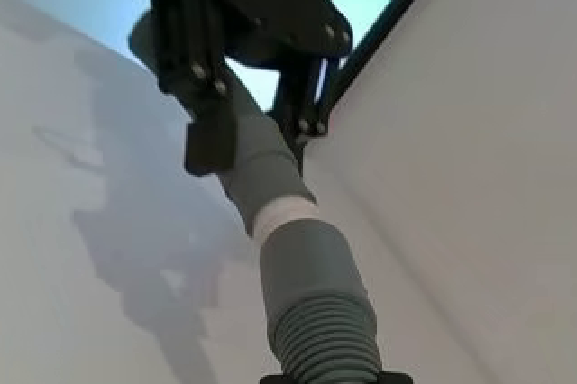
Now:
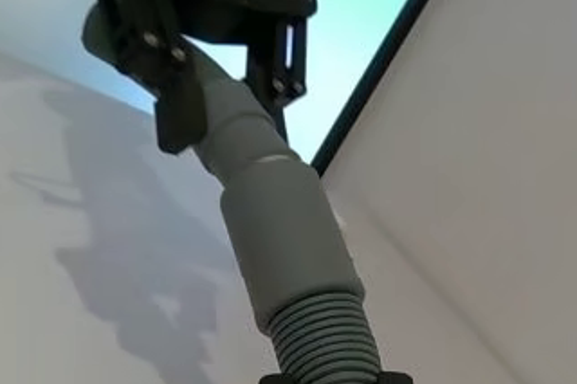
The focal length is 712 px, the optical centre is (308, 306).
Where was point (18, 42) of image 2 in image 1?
out of view
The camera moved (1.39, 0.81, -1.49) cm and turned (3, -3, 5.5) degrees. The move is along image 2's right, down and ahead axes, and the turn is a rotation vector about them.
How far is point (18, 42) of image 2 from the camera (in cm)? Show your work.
Match in image 1: out of view, so can't triangulate
Estimated depth ≈ 84.4 cm
